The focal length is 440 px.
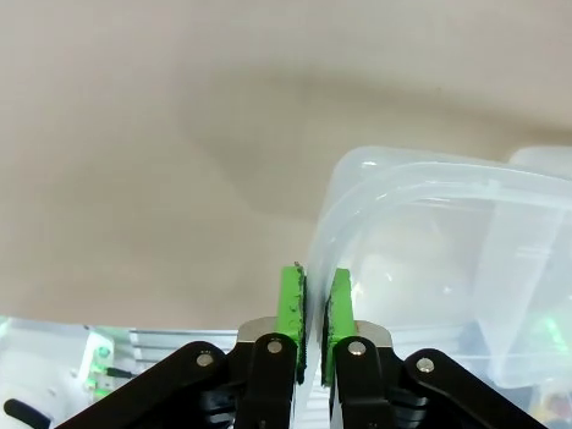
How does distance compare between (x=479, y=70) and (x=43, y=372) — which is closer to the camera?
(x=479, y=70)

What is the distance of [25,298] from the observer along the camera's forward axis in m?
0.37

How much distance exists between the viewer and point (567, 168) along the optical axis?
34.2 centimetres

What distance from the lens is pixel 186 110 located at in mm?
300

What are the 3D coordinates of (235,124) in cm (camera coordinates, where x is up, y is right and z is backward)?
(6.4, -3.6, -30.8)

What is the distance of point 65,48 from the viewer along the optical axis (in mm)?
270

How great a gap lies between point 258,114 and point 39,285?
25.5 cm

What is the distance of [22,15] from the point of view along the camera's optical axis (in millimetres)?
254

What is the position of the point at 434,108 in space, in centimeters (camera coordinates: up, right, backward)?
(7.9, 11.1, -31.3)

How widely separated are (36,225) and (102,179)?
0.08 meters

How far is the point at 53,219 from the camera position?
0.33 meters

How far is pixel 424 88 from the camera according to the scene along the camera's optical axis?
30.5 centimetres

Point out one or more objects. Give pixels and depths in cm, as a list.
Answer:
- bare worktop (141,72): 28.4 cm

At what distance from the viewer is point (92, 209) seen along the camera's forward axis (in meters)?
0.33

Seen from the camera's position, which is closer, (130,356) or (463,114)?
(463,114)

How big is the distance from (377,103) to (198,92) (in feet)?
0.42

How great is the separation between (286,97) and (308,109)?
0.71 inches

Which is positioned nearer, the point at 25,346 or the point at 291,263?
the point at 291,263
